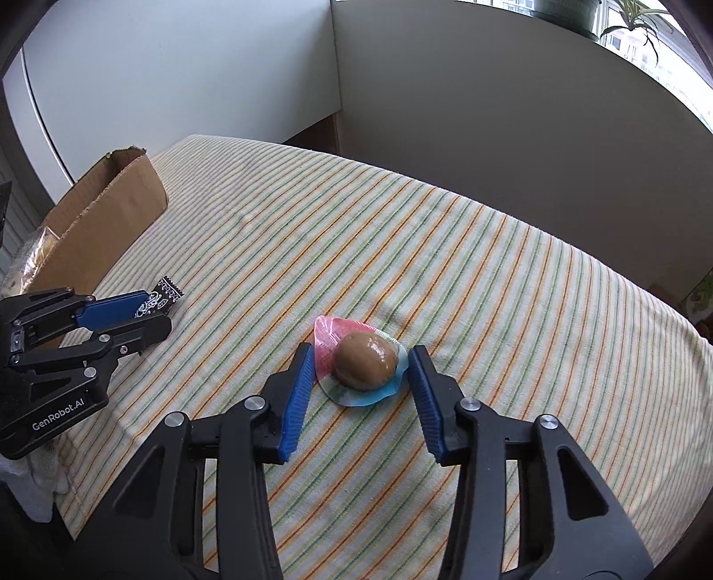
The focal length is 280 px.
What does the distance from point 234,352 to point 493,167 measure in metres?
0.608

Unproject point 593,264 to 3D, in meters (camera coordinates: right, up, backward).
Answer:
(0.166, 0.012, -0.140)

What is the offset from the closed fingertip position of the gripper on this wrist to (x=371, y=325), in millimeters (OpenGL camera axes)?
(5, 16, -4)

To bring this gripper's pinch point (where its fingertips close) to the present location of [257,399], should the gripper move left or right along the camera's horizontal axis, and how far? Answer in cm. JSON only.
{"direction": "left", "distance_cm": 3.3}

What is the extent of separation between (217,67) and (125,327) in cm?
44.6

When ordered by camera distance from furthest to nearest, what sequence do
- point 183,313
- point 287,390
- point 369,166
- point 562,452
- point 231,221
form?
point 369,166
point 231,221
point 183,313
point 287,390
point 562,452

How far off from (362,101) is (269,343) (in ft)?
2.158

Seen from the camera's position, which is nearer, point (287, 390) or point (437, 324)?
point (287, 390)

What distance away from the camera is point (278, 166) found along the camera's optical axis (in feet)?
0.731

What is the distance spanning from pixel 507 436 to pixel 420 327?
72 millimetres

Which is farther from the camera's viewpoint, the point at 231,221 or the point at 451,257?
the point at 231,221

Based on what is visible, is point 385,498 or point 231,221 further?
point 231,221

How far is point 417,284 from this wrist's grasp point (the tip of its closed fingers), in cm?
4.9

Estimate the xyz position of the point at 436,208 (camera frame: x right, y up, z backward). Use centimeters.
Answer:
(5.2, 4.9, -17.5)

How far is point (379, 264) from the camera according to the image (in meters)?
0.153

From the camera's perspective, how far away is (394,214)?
175 mm

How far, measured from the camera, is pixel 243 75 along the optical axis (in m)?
0.359

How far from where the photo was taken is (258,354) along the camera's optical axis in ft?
0.418

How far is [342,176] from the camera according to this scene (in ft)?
0.670

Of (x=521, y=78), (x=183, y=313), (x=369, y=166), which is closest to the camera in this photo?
(x=183, y=313)

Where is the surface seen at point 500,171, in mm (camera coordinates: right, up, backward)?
(314, 245, -516)

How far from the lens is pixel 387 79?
1.625ft

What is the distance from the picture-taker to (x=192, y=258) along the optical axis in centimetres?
16.8

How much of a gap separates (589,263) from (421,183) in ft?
0.455

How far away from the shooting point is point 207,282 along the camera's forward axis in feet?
0.510

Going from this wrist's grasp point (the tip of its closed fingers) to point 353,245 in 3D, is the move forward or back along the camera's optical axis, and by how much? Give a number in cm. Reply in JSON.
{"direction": "forward", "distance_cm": 3.3}

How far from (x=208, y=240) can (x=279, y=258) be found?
2.52 inches
